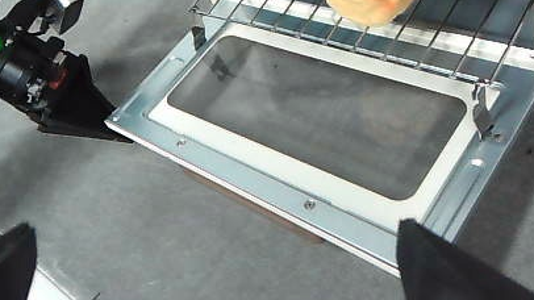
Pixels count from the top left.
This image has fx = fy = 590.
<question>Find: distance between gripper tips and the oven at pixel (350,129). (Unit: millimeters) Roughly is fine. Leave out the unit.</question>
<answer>356</answer>
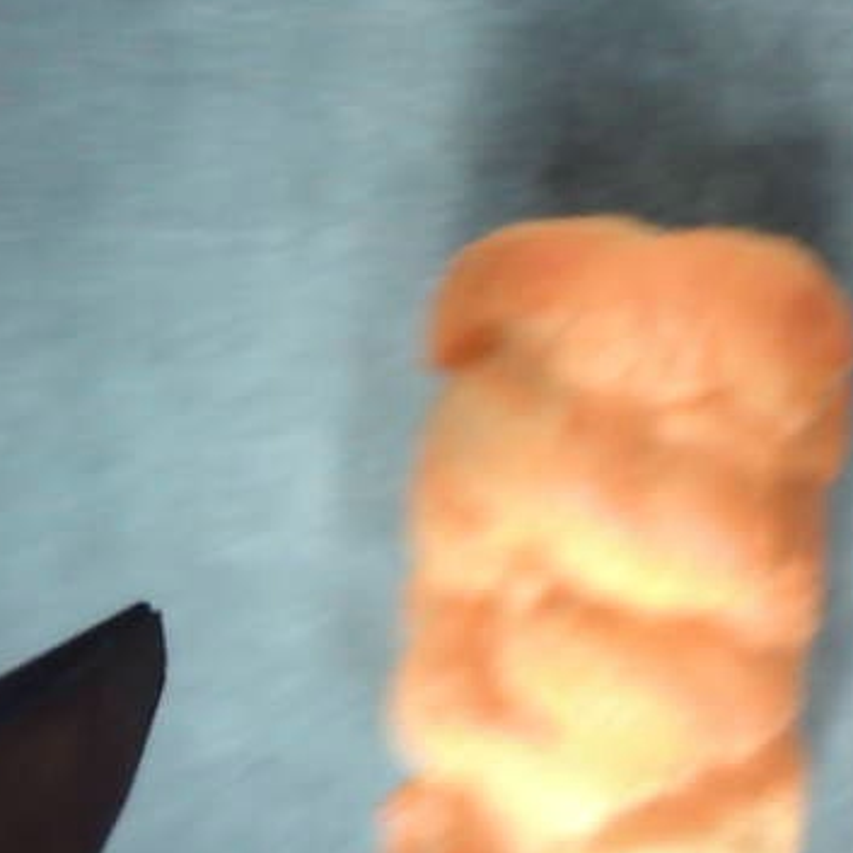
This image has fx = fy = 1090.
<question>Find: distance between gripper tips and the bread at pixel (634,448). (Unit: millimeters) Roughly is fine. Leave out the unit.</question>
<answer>24</answer>
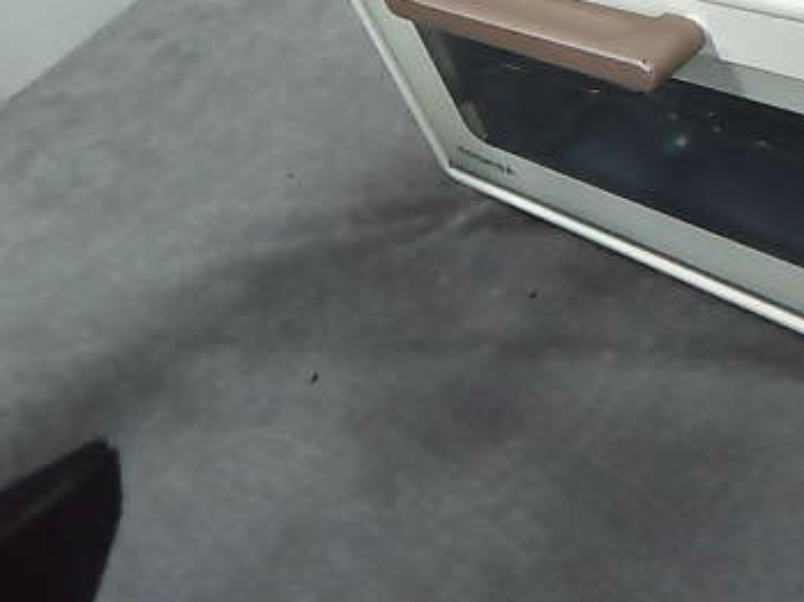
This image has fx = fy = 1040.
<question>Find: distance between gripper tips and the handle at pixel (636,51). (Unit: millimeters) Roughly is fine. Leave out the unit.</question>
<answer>226</answer>
